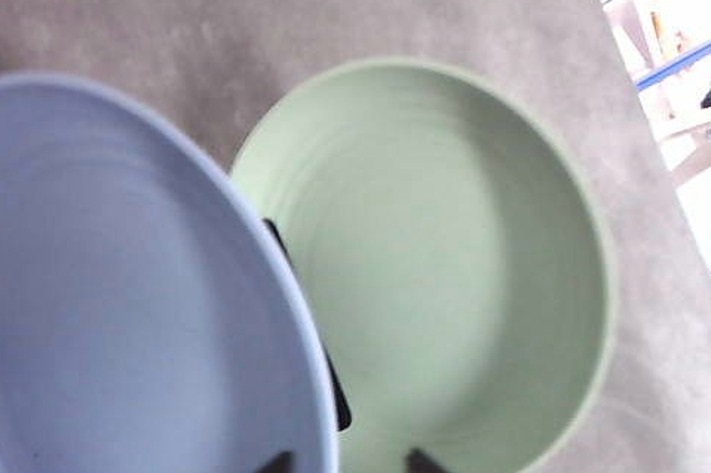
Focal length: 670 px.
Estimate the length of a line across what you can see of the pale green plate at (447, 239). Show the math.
True span ≈ 17.6 cm
Edges: (365, 60), (518, 470)
Span in the image = √((518 − 365)² + (470 − 60)²) = 438 px
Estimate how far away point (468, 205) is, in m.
0.296
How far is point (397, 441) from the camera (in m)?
0.318
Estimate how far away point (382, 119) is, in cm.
28.7
